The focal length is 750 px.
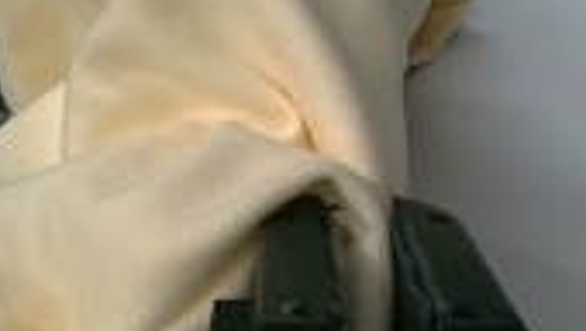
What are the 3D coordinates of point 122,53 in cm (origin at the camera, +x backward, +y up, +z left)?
(-12.6, 1.9, 2.9)

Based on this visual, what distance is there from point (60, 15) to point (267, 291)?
4.65 inches

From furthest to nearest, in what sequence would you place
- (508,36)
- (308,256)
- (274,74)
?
(508,36), (274,74), (308,256)

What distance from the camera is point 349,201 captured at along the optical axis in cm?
10.2

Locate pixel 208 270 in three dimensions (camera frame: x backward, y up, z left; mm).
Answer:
(-101, -14, 12)

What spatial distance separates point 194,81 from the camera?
12.5 cm

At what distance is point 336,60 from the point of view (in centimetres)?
11.8

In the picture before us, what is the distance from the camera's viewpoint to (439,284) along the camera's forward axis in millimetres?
82

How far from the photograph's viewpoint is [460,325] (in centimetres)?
7.4

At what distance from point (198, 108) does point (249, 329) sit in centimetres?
5.1

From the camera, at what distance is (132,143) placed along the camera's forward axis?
4.81 inches

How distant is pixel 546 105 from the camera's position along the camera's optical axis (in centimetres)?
22.0

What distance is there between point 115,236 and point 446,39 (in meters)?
0.169

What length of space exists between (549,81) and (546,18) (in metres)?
0.027

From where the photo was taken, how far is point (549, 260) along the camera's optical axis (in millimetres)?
188

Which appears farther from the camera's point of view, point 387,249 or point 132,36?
point 132,36
